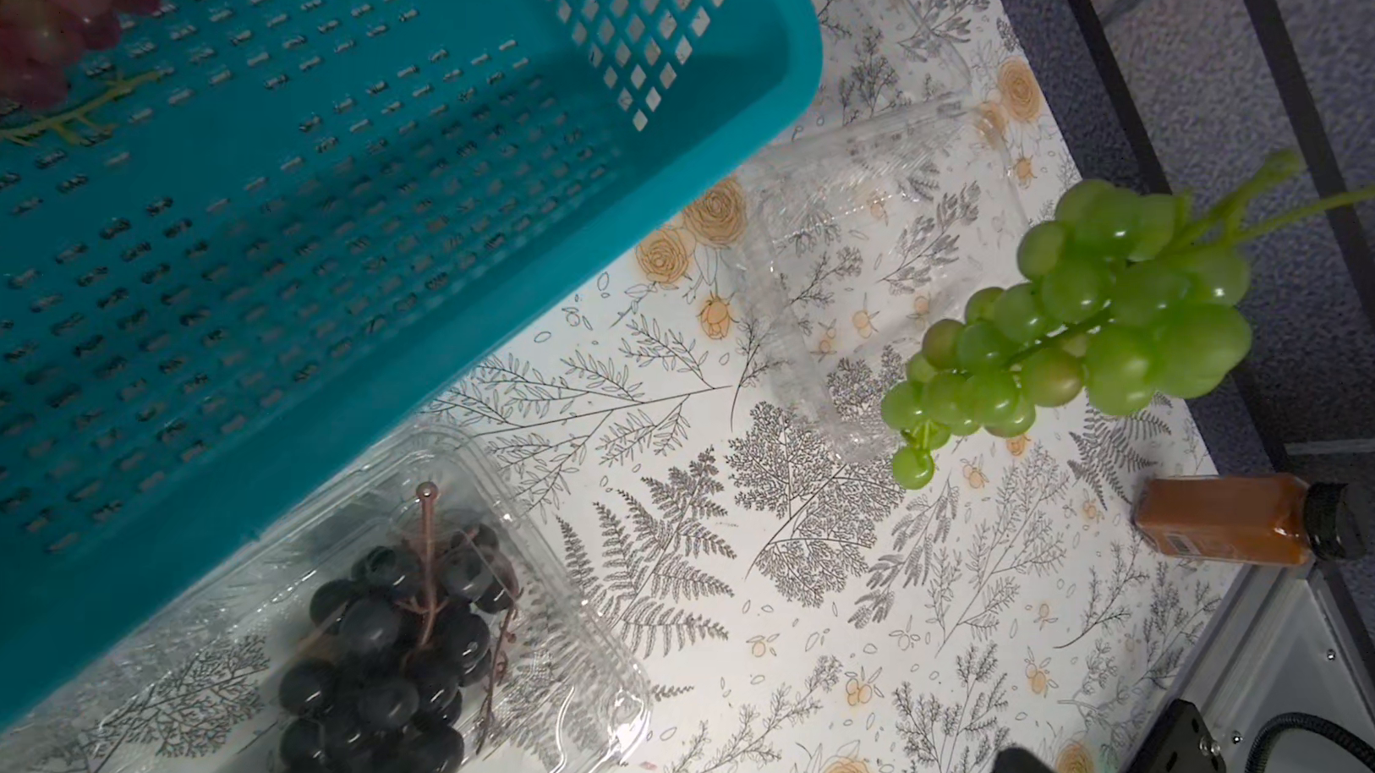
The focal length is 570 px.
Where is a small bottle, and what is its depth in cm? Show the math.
Location: (1263, 521)
Endpoints: (1250, 476), (1250, 562)
Size in pixels = 562 − 476 = 86 px
Physical size ≈ 5.1 cm
Distance from the camera = focal length × physical size / size in pixels = 570 × 5.1 / 86 = 33.8 cm
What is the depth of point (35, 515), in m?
0.193
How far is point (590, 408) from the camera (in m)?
0.270
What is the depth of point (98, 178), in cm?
20.4
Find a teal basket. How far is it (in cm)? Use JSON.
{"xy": [186, 295], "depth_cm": 21.2}
